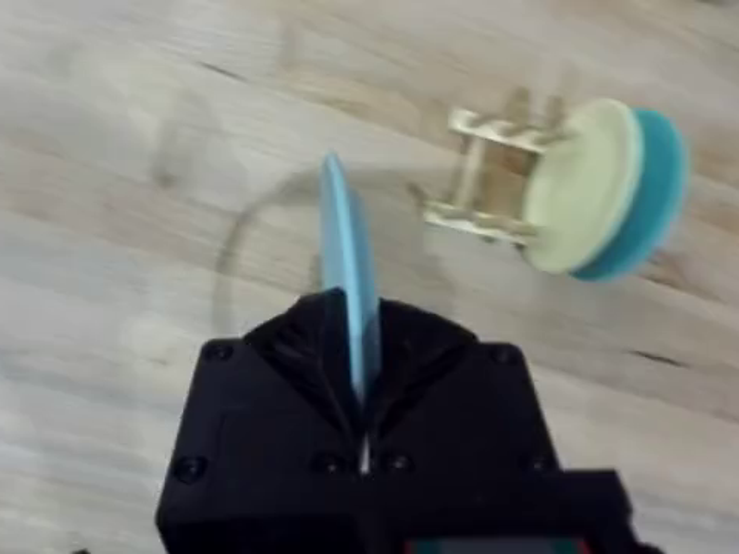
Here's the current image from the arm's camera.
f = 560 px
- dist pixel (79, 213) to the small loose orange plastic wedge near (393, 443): No small loose orange plastic wedge in this image
- Euclidean pixel (708, 265)–the teal plate near (653, 197): 0.169 m
- measured depth of the rack near (491, 190): 0.424 m
- 3D distance between pixel (48, 274) and the cream plate near (581, 185): 0.362 m
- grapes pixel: Not visible
- estimated depth of pixel (602, 223): 0.325 m
- proximity winner pixel (585, 217) vs pixel (716, 174): Pixel (585, 217)
